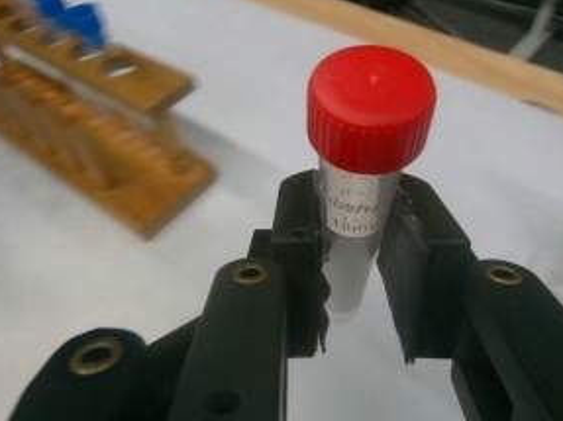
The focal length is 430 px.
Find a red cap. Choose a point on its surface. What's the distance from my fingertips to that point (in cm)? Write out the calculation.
Where the fingertips would meet: at (342, 218), depth ≈ 11.2 cm
Red cap: at (371, 93), depth ≈ 6.6 cm
Forward = object depth − fingertip depth = 6.6 − 11.2 = -4.6 cm
Right of the fingertips ≈ 0.1 cm
Down from the fingertips ≈ -2.3 cm
Total distance = √(forward² + right² + down²) = √((-4.6)² + 0.1² + (-2.3)²) = 5.1 cm
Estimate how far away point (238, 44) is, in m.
0.422
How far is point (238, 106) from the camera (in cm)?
35.7
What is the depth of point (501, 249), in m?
0.264
